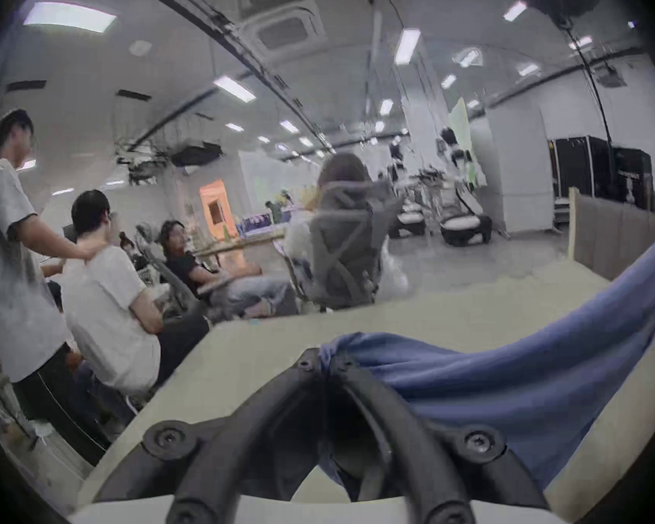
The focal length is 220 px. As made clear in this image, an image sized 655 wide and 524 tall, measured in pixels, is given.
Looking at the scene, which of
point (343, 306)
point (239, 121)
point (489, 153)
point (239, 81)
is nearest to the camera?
point (343, 306)

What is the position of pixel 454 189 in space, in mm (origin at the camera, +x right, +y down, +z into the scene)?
(1720, -972, 2549)

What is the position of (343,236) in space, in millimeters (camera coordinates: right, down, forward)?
(67, -109, 935)

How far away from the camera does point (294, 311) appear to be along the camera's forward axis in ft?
4.856

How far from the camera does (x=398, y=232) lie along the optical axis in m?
3.515

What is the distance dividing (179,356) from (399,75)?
6.838 m

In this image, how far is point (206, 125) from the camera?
5.943 meters

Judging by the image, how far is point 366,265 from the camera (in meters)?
1.125

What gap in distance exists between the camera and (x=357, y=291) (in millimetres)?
1149

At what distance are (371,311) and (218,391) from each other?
2.179ft

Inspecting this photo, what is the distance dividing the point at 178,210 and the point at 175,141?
237.0 cm

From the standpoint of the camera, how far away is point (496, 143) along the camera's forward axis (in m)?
2.043

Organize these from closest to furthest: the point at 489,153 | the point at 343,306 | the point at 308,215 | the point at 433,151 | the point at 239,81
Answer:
the point at 308,215
the point at 343,306
the point at 489,153
the point at 239,81
the point at 433,151

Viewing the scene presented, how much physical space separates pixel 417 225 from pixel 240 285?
2.992 metres

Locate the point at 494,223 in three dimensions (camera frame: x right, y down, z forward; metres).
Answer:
(2.579, -0.576, 2.713)

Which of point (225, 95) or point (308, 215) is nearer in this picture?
point (308, 215)

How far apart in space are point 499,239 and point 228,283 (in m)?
3.274

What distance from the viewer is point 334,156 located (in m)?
0.862

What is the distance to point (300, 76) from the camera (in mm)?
5162

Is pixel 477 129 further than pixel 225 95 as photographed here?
No

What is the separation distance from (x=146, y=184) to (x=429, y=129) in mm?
8746

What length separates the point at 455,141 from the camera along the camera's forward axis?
2.277 meters

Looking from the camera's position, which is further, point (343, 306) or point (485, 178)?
point (485, 178)
